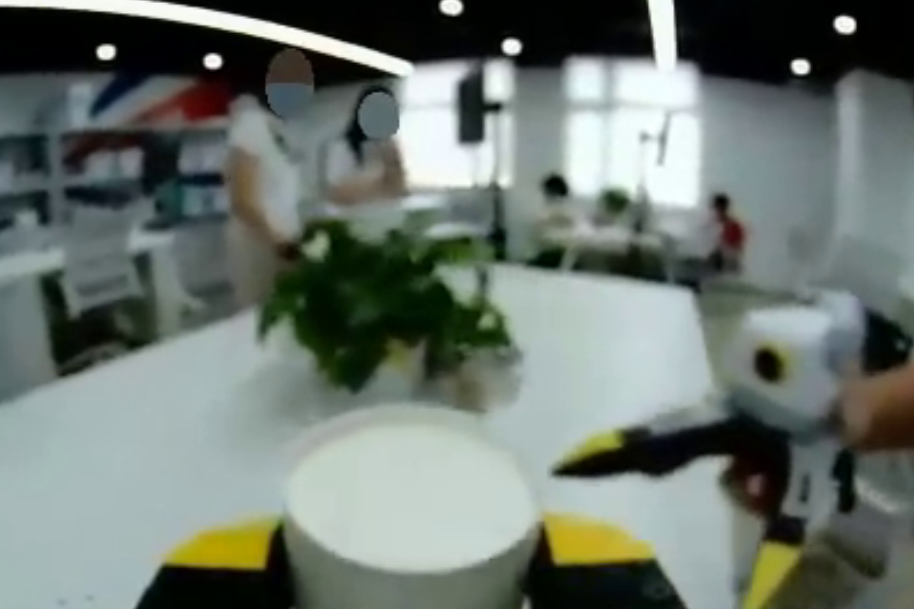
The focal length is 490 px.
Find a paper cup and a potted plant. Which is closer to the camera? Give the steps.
Paper cup: at (411, 513), depth ≈ 8.4 cm
Potted plant: at (370, 305), depth ≈ 67.3 cm
Compare the depths: 8.4 < 67.3
Closer to the camera: paper cup
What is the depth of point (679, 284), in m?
3.111
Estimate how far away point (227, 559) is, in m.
0.085
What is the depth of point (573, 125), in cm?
512.9
